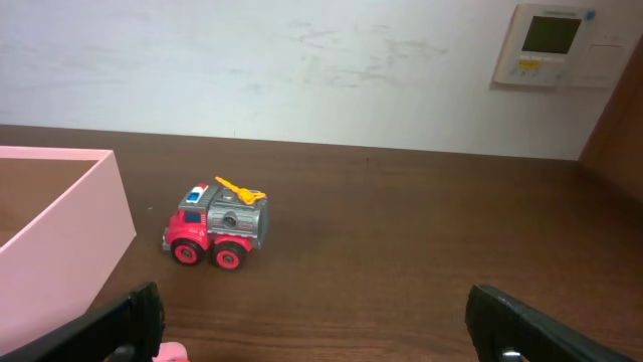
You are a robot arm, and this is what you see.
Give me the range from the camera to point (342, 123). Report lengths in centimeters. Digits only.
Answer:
61.9
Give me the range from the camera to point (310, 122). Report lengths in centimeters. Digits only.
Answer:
61.7
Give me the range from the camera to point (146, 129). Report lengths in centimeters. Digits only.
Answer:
61.7
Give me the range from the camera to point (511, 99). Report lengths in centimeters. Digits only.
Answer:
60.3
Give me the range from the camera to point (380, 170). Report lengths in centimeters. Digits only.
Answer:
55.2
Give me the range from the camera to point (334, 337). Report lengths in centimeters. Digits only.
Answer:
27.1
